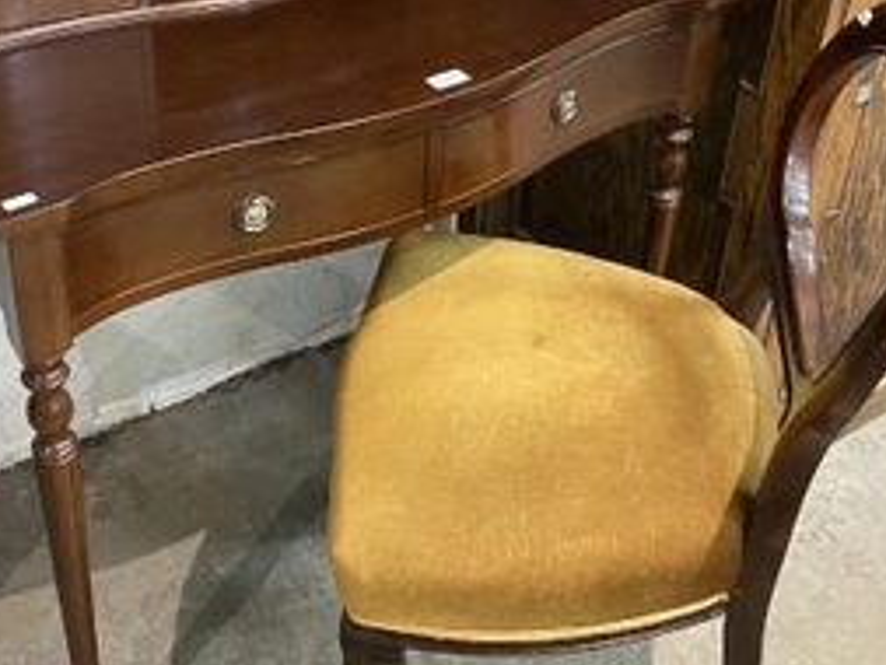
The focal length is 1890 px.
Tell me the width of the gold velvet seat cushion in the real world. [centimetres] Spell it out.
forty-five centimetres
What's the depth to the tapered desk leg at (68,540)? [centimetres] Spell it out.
one hundred ninety-four centimetres
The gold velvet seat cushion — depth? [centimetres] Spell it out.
one hundred ninety-one centimetres
